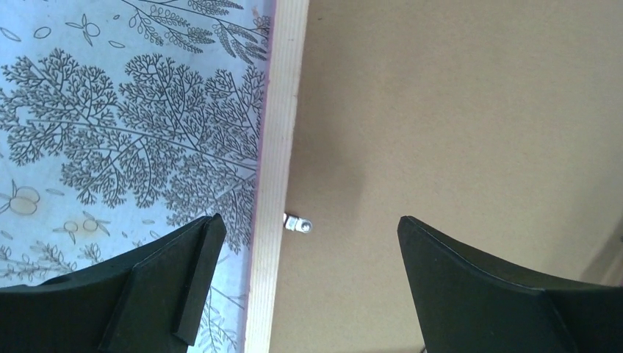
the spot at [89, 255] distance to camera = 170 millimeters
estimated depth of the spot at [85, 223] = 165 millimeters
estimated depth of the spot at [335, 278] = 202 millimeters
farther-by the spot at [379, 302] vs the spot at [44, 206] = 56 millimeters
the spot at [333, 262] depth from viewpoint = 198 millimeters
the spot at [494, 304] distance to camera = 71 millimeters
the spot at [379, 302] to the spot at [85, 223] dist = 183 millimeters
